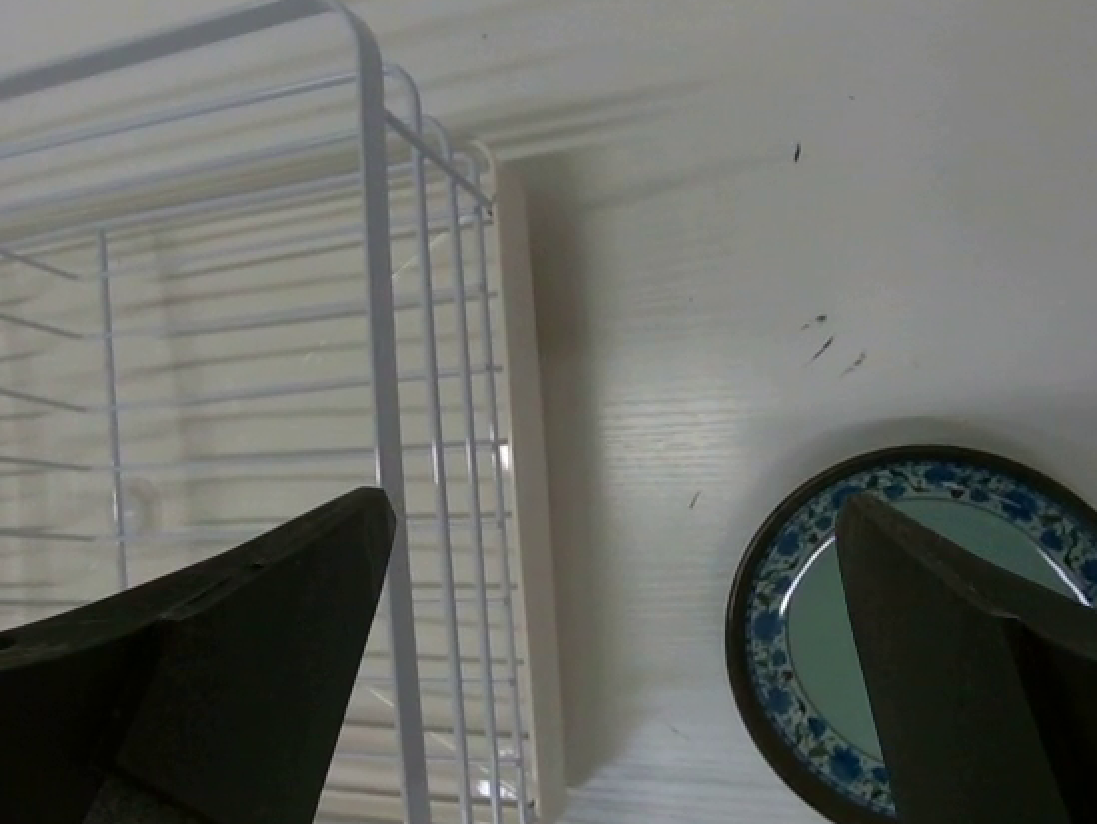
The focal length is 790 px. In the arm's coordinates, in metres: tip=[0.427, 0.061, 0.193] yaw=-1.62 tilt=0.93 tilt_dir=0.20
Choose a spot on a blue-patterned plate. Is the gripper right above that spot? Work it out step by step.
Blue-patterned plate: pixel (790, 639)
Where the gripper would land: (767, 465)
Error right in the picture ~ 0.009 m
Error up in the picture ~ -0.069 m
Picture right, in the arm's axes = (cos(yaw), sin(yaw)) = (cos(-1.62), sin(-1.62)) = (-0.049, -0.999)
Picture up, in the arm's axes = (-sin(yaw), cos(yaw)) = (0.999, -0.049)
Move = error right * picture right + error up * picture up = 0.009 * (-0.049, -0.999) + (-0.069) * (0.999, -0.049) = (-0.069, -0.006) m
Goal = tip + move = (0.427, 0.061) + (-0.069, -0.006) = (0.358, 0.055) m
Length of the move = sqrt((-0.069)**2 + (-0.006)**2) = 0.069 m
Lined up (within 0.02 m)? 0.069 >= 0.02, so no
